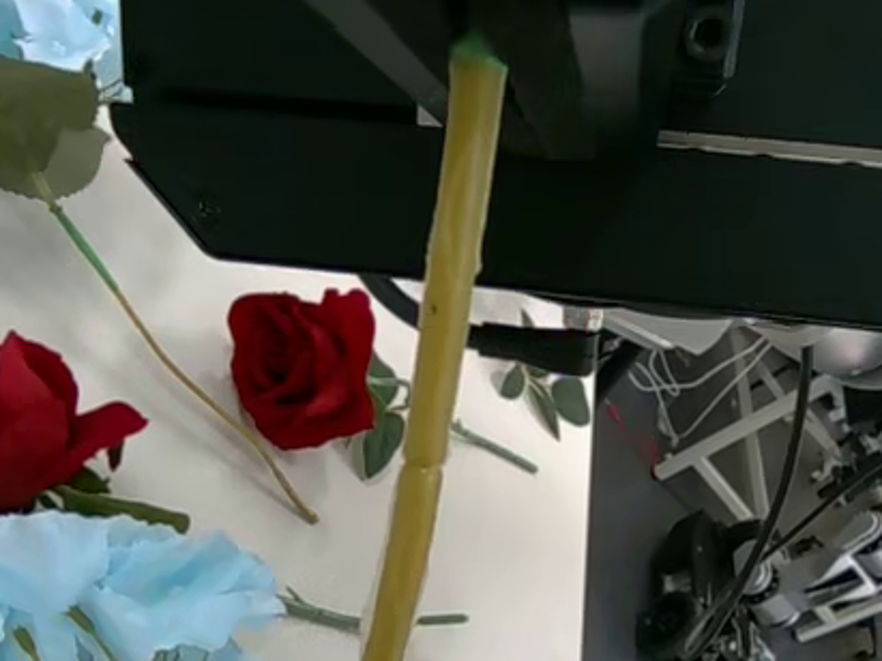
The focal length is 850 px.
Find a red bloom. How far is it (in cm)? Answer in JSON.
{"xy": [299, 376], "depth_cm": 43.1}
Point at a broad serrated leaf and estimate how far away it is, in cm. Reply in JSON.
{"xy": [569, 400], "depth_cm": 80.2}
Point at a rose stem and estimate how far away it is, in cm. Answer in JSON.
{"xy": [54, 209], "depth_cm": 39.4}
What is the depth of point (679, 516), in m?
2.947
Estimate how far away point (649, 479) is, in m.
2.906
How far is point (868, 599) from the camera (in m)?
3.042
